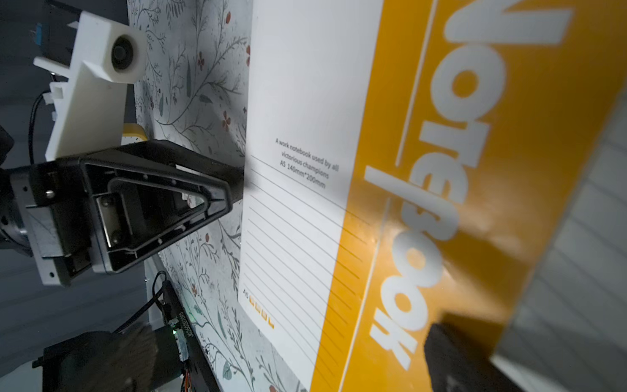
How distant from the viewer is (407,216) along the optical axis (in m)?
0.104

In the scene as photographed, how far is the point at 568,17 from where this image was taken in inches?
2.57

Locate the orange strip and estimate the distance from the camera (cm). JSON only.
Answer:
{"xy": [426, 190], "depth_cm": 9.7}

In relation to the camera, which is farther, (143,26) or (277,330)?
(143,26)

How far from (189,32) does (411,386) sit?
0.900 ft

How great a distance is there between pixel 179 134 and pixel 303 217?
0.212 m

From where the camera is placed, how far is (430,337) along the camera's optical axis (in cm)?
10.1

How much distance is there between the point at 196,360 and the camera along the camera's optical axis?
33.6 cm

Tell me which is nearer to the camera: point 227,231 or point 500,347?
point 500,347

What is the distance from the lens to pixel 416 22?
89 mm

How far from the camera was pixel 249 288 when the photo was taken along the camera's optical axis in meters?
0.209

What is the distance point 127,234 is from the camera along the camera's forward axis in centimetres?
15.4

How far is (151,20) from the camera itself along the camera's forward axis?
0.317 m

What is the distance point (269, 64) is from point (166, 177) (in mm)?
81

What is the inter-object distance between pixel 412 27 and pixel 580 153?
5.5cm

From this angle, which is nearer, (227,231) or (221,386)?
(227,231)

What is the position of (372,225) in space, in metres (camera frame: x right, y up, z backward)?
(0.023, -0.011, -0.116)

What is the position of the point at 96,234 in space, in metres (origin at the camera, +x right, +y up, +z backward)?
(-0.115, -0.019, -0.143)
